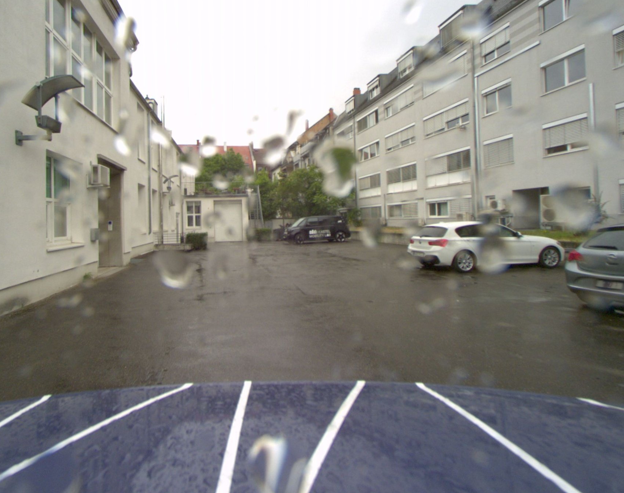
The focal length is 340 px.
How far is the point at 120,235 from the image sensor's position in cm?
1069

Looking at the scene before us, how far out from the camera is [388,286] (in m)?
9.16

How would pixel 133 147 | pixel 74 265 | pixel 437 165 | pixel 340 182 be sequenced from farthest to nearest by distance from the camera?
1. pixel 340 182
2. pixel 437 165
3. pixel 133 147
4. pixel 74 265

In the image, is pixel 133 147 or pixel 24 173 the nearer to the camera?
pixel 24 173

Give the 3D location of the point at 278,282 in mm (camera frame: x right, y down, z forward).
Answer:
(-982, 984, 9292)

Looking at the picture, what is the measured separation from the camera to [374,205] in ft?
112

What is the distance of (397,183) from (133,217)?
23.0 metres

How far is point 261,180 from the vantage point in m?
39.3

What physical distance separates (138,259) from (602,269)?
14626 millimetres

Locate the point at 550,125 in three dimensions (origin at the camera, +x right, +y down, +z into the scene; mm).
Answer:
(11220, -5934, 18191)

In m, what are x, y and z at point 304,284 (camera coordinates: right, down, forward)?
(-0.29, 0.98, 9.12)

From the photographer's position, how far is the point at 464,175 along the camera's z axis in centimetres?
2360

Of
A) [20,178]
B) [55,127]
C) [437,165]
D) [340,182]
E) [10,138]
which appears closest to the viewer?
[10,138]

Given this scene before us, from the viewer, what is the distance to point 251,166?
70692 mm

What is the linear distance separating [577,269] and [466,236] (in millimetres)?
4125

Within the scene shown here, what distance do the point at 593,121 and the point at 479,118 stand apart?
6.05 m

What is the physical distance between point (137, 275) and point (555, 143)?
64.9 ft

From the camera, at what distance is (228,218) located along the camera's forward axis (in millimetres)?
28596

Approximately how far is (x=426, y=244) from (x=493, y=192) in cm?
1320

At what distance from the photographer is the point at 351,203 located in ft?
127

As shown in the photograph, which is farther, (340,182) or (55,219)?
(340,182)

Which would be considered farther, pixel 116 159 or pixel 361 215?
pixel 361 215

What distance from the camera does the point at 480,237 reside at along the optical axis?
1068cm
